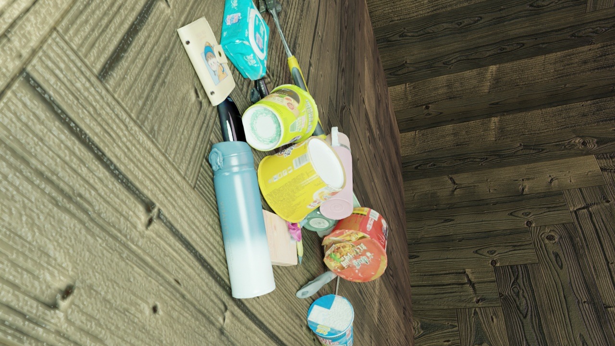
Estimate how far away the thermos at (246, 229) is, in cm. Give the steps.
Edges: (228, 141), (255, 297)
Physical span across the view ~ 22.6 cm
Span in pixels = sqrt((255 - 228)**2 + (297 - 141)**2) = 158 px
Focal length ~ 440 px
Depth = focal length * physical span / span in pixels = 440 * 22.6 / 158 = 62.9 cm
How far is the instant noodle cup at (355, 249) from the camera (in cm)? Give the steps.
Edges: (355, 207), (355, 281)
Physical span across the view ~ 15.8 cm
Span in pixels = 281 - 207 = 74 px
Depth = focal length * physical span / span in pixels = 440 * 15.8 / 74 = 93.9 cm
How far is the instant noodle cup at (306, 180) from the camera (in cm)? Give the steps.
Edges: (266, 202), (334, 150)
Physical span across the view ~ 15.5 cm
Span in pixels = sqrt((334 - 266)**2 + (202 - 150)**2) = 86 px
Depth = focal length * physical span / span in pixels = 440 * 15.5 / 86 = 79.3 cm
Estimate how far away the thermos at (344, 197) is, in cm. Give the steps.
Edges: (337, 127), (329, 218)
Physical span across the view ~ 18.9 cm
Span in pixels = sqrt((337 - 329)**2 + (218 - 127)**2) = 91 px
Depth = focal length * physical span / span in pixels = 440 * 18.9 / 91 = 91.4 cm
